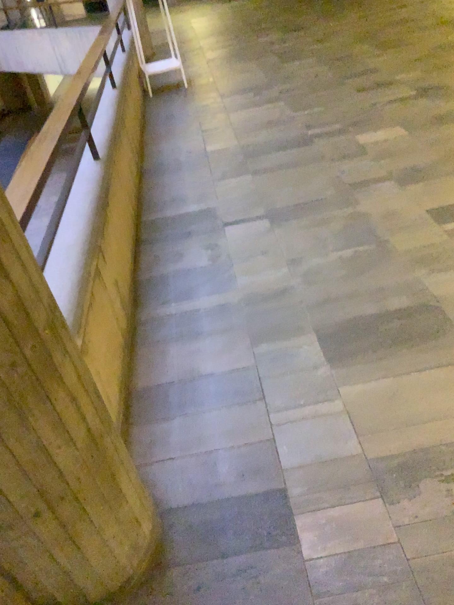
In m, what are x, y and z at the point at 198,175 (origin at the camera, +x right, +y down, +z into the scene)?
(-0.23, -1.01, 4.16)

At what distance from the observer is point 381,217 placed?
314 cm

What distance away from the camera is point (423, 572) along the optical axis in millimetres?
1479

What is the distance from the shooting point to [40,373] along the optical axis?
1.11 m

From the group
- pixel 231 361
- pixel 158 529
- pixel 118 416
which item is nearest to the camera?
pixel 158 529

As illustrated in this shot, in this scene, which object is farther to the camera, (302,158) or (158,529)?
(302,158)

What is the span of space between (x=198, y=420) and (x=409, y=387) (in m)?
0.87

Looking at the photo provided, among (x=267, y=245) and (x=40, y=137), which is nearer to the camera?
(x=40, y=137)

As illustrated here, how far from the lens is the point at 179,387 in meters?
2.25

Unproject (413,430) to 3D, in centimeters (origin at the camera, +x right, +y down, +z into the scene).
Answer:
(70, 50, 186)

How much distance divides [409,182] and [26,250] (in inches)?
119

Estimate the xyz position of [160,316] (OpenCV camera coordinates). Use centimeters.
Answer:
(-35, 11, 270)

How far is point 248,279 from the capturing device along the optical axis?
285cm

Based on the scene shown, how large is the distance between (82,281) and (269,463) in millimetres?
1115

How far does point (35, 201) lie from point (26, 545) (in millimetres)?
1163

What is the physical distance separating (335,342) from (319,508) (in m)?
0.82

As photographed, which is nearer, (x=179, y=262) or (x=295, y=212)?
(x=179, y=262)

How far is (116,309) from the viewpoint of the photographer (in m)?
2.16

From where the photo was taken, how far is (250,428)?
2006mm

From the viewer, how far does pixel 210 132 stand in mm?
4973

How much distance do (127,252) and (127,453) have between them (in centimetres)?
100

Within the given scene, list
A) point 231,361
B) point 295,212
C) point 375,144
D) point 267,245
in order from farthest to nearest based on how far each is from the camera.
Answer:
1. point 375,144
2. point 295,212
3. point 267,245
4. point 231,361

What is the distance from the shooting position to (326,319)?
2455 millimetres
